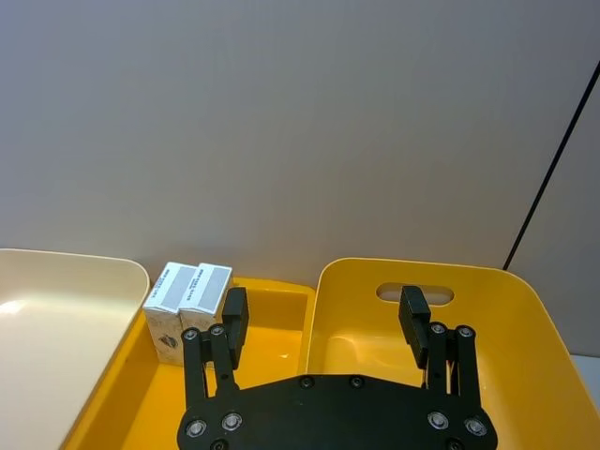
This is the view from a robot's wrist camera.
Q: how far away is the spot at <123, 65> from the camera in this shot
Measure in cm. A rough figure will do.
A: 28 cm
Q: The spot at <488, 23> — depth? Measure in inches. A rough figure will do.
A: 9 in
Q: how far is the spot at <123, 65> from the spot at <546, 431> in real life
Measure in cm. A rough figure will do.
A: 45 cm
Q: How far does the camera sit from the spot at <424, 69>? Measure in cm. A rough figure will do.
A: 26 cm
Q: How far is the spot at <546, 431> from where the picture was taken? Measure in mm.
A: 303 mm
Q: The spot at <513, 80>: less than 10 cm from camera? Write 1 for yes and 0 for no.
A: 0
